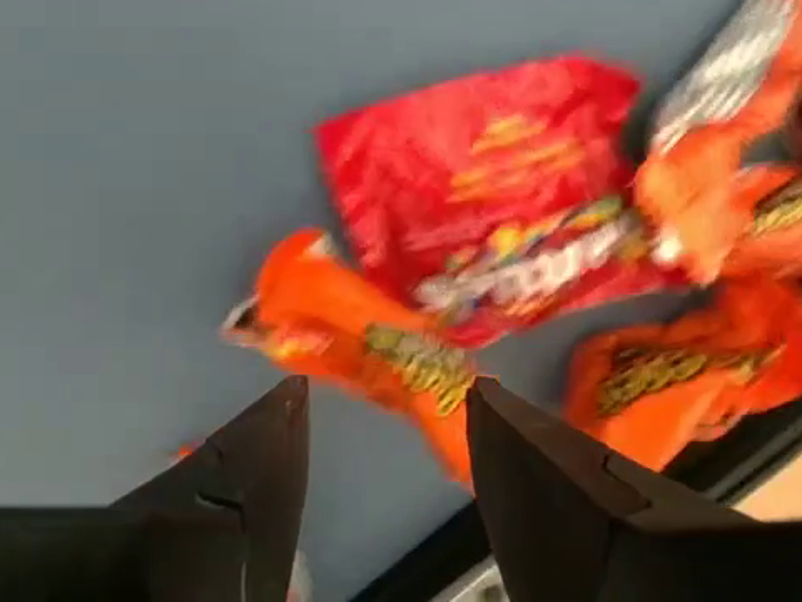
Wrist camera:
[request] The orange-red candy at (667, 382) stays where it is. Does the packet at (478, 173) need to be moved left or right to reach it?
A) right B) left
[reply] A)
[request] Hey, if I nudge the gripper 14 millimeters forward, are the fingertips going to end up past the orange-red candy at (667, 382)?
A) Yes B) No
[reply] B)
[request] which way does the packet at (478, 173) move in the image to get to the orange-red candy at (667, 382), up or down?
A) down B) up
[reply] A)
